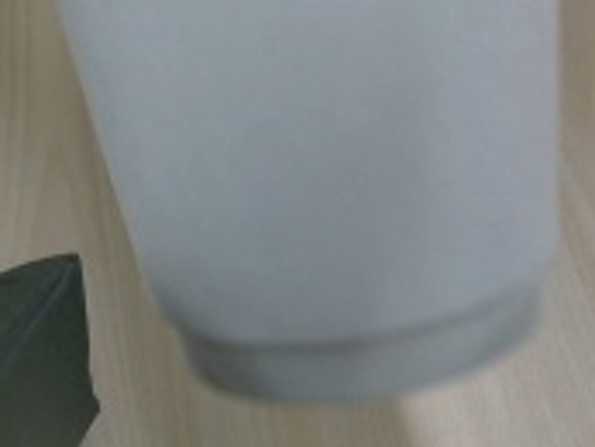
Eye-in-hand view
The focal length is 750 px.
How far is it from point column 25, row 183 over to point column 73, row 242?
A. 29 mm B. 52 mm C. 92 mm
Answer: A. 29 mm
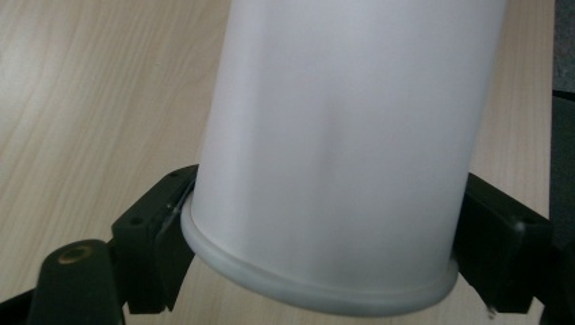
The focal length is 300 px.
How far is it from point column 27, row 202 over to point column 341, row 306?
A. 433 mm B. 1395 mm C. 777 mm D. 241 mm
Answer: D. 241 mm
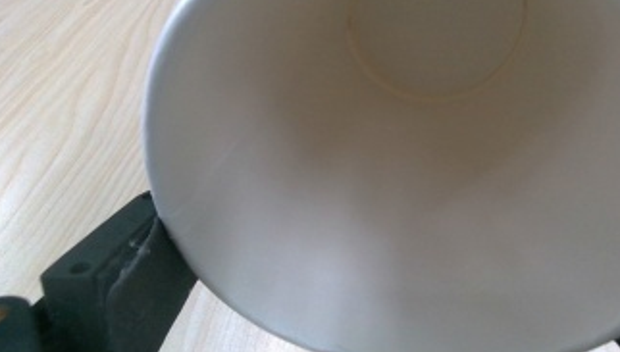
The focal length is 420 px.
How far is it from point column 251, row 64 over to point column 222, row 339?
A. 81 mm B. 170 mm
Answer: B. 170 mm
